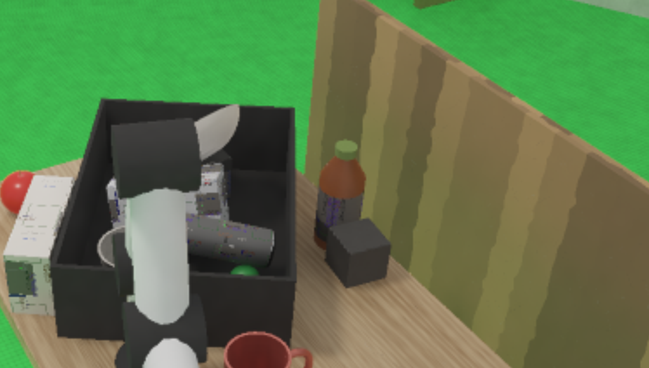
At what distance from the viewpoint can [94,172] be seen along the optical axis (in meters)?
1.399

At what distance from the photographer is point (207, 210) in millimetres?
1303

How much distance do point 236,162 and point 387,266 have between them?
0.326 metres

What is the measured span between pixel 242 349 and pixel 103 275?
0.192 meters

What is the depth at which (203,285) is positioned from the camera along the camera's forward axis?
116.3cm

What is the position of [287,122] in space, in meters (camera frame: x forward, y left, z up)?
(1.494, 0.058, 0.095)

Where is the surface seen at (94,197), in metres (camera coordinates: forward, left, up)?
(1.410, 0.341, -0.019)

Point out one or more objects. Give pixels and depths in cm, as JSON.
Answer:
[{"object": "bottle", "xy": [339, 191], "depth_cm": 133.7}, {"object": "can", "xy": [229, 240], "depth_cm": 126.4}, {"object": "box", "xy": [37, 243], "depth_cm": 120.0}]

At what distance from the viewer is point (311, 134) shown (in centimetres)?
182.1

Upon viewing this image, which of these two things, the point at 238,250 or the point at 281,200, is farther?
the point at 281,200

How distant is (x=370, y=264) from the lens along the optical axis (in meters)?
1.333

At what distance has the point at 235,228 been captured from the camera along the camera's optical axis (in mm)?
1273

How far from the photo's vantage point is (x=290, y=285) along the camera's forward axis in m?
1.166

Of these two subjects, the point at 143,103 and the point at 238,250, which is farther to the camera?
the point at 143,103

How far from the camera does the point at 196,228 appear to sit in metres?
1.257

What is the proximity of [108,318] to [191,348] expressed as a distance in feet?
0.947

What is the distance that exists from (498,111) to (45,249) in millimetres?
648
